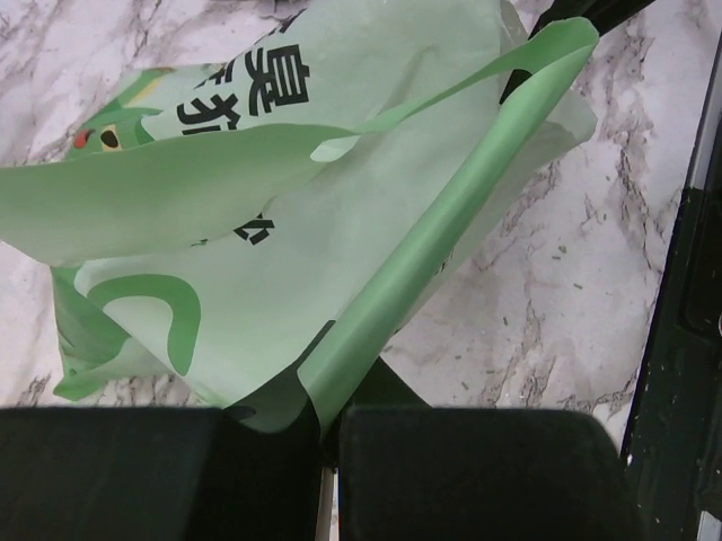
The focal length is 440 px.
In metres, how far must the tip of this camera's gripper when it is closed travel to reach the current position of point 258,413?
0.076

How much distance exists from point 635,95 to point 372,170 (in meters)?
0.314

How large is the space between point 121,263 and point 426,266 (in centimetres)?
15.2

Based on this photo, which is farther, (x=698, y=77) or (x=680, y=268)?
(x=698, y=77)

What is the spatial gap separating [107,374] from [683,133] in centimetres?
46.6

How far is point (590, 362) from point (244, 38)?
0.389 m

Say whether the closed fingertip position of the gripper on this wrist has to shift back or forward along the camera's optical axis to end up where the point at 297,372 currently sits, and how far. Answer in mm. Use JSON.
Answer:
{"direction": "back", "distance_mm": 53}

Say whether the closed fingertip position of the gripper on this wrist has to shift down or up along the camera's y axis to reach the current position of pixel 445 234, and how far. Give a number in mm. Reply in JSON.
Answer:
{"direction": "up", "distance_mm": 27}

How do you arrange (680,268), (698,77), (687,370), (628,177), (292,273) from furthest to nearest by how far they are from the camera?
(698,77)
(628,177)
(680,268)
(687,370)
(292,273)

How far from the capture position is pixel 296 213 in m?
0.171

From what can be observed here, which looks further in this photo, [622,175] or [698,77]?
[698,77]

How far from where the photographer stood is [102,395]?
30.4cm

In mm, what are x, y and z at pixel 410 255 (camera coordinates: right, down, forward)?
(9, -4, 92)

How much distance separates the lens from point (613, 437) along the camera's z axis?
28.2cm

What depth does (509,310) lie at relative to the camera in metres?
0.310

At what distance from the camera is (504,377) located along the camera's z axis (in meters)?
0.297

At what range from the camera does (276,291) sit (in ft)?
0.565

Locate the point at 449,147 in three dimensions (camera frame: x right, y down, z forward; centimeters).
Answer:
(3.0, -4.6, 15.5)

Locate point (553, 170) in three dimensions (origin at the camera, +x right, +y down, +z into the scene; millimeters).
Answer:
(146, -82, 341)

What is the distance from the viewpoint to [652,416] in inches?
11.21

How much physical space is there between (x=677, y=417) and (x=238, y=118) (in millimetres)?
315

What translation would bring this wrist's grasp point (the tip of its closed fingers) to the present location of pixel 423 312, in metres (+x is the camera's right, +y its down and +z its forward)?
(0.048, 0.007, 0.163)

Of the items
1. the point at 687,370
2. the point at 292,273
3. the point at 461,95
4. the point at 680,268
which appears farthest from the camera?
the point at 680,268

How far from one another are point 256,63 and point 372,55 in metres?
0.041

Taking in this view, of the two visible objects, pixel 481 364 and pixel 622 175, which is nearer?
pixel 481 364

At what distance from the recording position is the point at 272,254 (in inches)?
6.83

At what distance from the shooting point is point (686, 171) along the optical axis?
33.6cm
